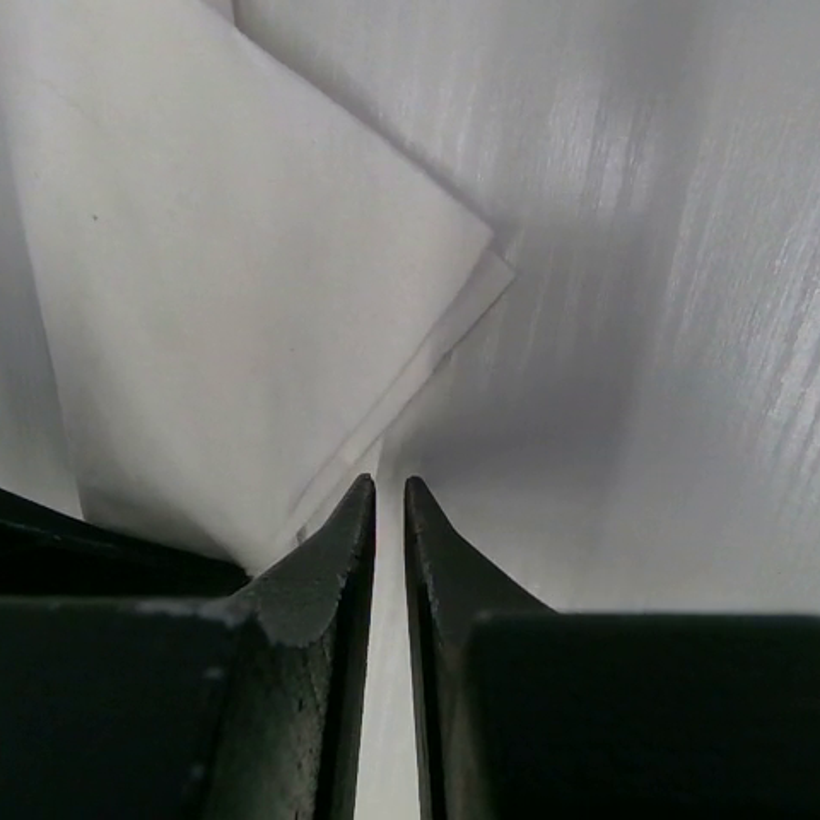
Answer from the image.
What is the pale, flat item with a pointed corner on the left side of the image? It appears to be a folded white cloth or napkin.
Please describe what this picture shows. The picture shows the dark fingers of a gripper above a shiny, light grey surface, with a folded white cloth or napkin lying on the left.
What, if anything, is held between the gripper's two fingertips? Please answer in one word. Nothing
Give the along-axis distance from the fingertip plane to the napkin near (228, 291). (in centimeters) Leave out the unit. 3.7
